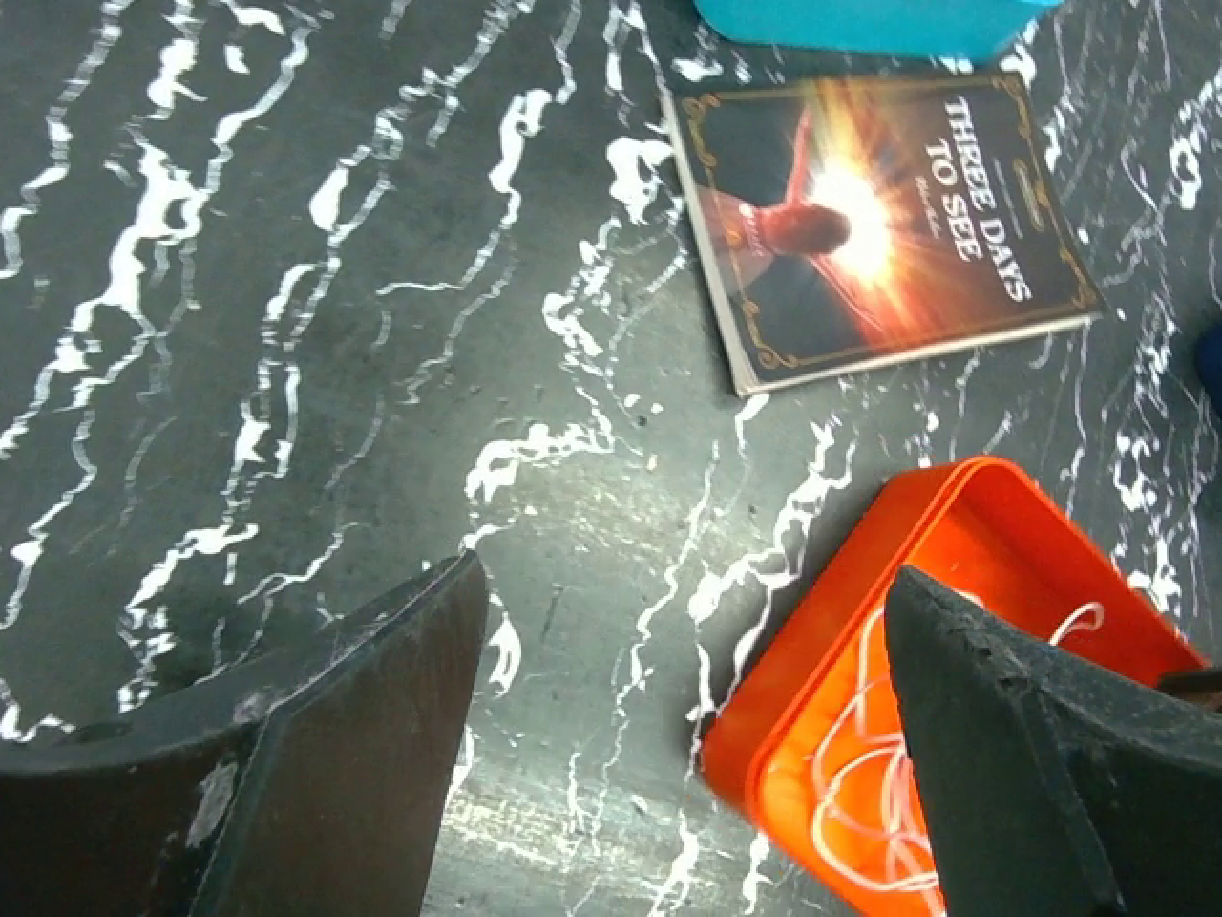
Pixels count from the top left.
estimated width of the book: 146 mm
depth of the book: 402 mm
distance between the orange tray at [984, 526] and the book at [883, 237]: 150 mm
